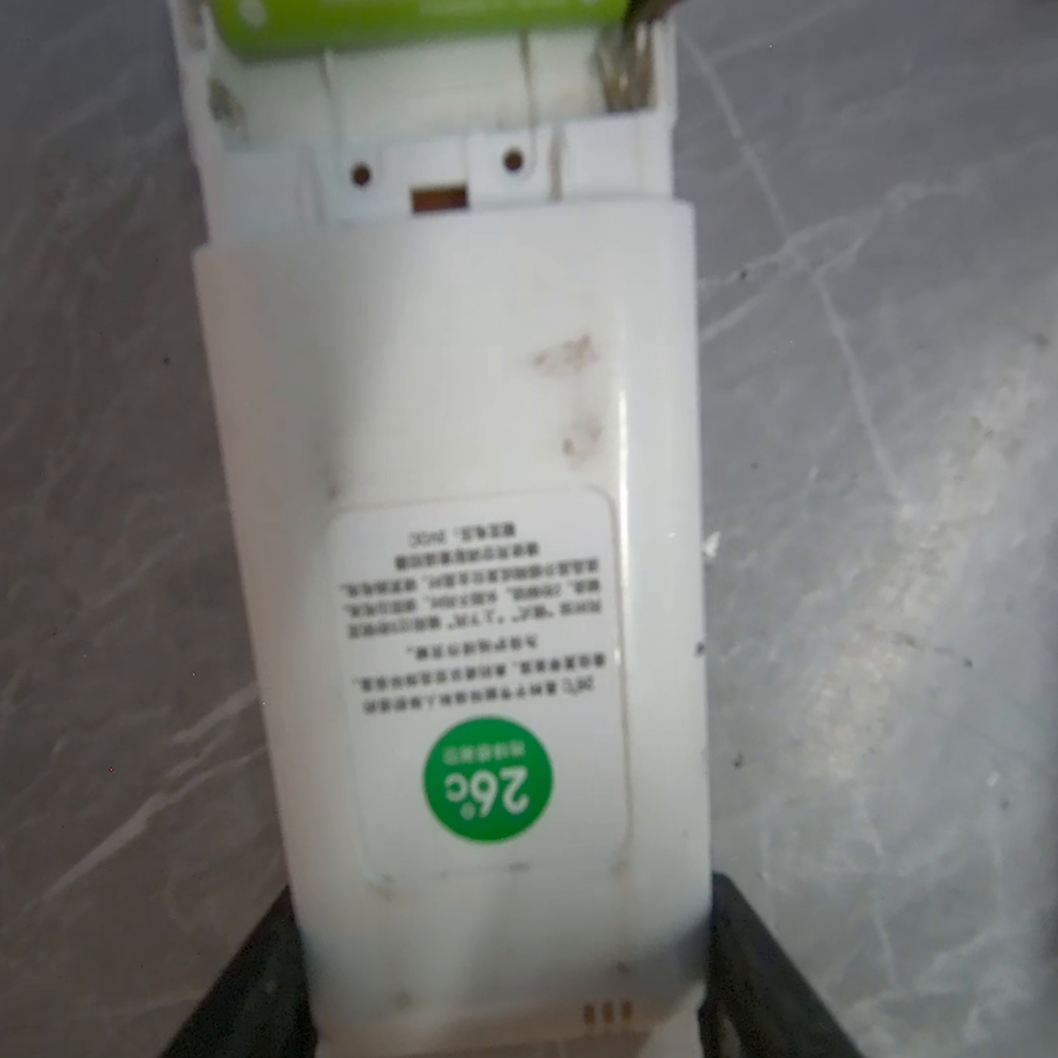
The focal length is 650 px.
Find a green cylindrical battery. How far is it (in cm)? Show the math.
Position in the image: (311, 26)
Opposite edges: (215, 15), (623, 15)
Size in pixels = 623 - 215 = 408 px
Actual size ≈ 4.3 cm
Depth = focal length * actual size / size in pixels = 650 * 4.3 / 408 = 6.9 cm
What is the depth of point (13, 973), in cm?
11.9
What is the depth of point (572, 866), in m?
0.076
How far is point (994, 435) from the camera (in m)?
0.079
